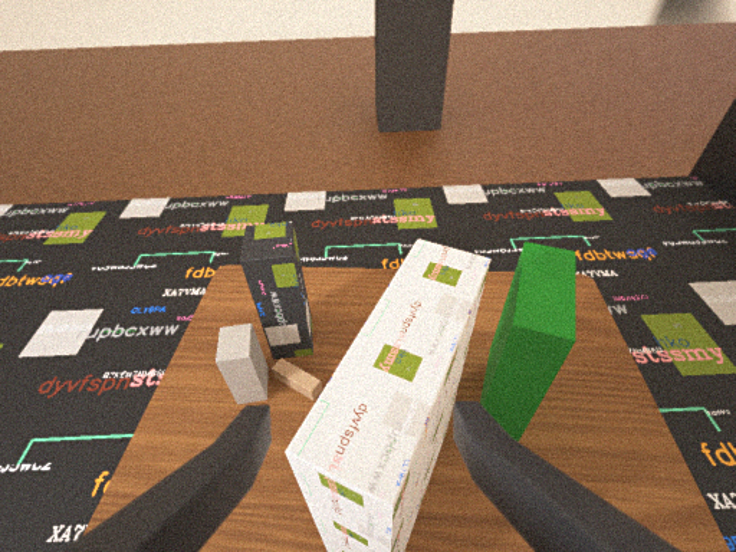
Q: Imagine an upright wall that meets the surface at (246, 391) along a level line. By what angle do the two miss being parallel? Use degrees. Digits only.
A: 0
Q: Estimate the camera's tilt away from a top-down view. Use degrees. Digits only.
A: 46
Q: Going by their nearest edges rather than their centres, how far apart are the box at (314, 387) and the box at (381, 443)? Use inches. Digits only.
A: 3.6
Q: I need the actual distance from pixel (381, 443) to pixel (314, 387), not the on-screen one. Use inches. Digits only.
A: 10.7
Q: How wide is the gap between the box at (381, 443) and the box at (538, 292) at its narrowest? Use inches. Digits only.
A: 1.1
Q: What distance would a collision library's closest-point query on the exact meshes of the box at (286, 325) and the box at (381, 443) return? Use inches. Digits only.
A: 5.0
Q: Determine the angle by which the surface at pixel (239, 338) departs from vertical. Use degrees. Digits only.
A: 90
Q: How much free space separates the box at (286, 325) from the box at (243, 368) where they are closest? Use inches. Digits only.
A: 0.5
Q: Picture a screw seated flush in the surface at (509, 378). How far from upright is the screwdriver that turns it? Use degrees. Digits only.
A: 90
